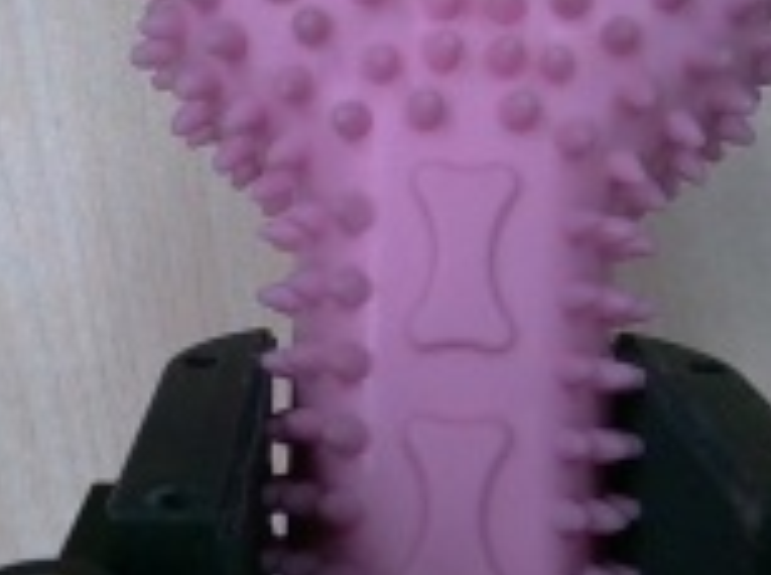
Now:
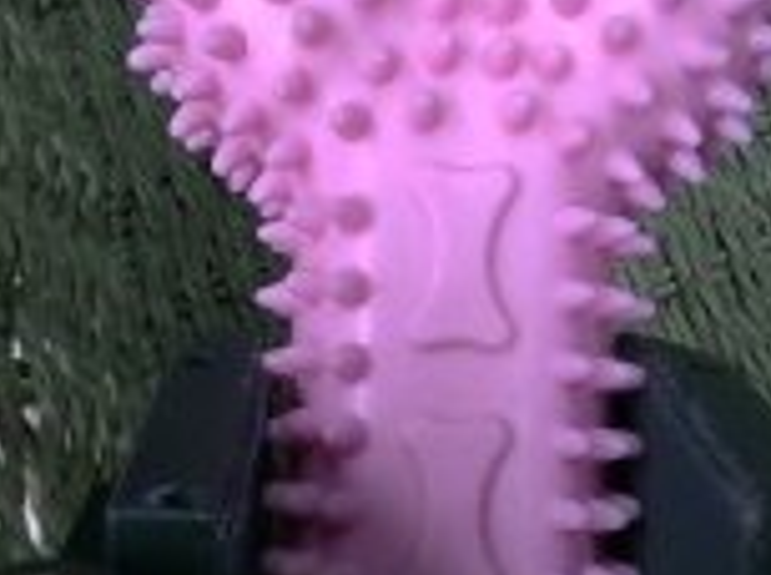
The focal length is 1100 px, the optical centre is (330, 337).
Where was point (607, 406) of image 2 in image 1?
on the gripper
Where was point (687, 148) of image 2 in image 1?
on the gripper
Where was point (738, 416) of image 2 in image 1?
on the gripper
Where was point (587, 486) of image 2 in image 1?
on the gripper
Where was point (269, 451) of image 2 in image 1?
on the gripper
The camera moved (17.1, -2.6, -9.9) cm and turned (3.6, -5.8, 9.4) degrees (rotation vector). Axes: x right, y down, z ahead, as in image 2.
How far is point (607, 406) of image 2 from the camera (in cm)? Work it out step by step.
Same point in image 1: it moves with the camera, so can't triangulate
Estimated depth ≈ 8.4 cm
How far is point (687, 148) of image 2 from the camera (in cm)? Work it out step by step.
Same point in image 1: it moves with the camera, so can't triangulate
Estimated depth ≈ 8.0 cm
